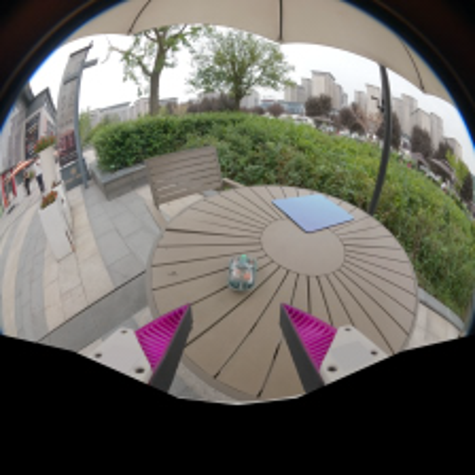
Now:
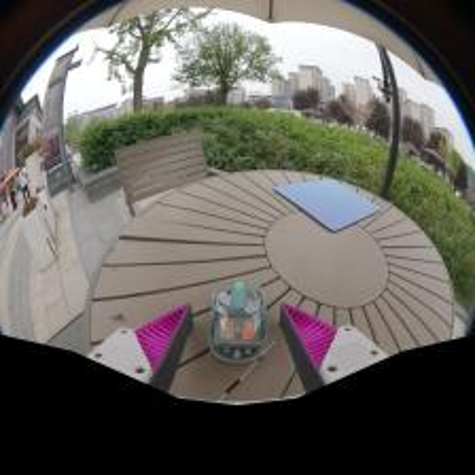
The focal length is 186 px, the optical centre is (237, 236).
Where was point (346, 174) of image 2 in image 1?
[345, 186]
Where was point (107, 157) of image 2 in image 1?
[124, 158]
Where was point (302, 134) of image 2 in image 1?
[309, 146]
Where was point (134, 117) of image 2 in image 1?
[151, 121]
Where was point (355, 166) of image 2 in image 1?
[354, 179]
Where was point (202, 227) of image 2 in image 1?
[222, 226]
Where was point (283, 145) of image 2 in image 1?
[290, 156]
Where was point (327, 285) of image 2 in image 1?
[295, 262]
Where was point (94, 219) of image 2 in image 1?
[112, 216]
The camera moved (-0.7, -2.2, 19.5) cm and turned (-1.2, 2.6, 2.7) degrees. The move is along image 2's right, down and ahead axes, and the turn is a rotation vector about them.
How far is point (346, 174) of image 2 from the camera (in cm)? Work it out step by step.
Match in image 1: (345, 186)
Lens distortion: too large to triangulate
Depth by eye ≈ 136.8 cm
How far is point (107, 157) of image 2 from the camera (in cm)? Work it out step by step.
Match in image 1: (124, 158)
Lens distortion: too large to triangulate
Depth by eye ≈ 225.1 cm
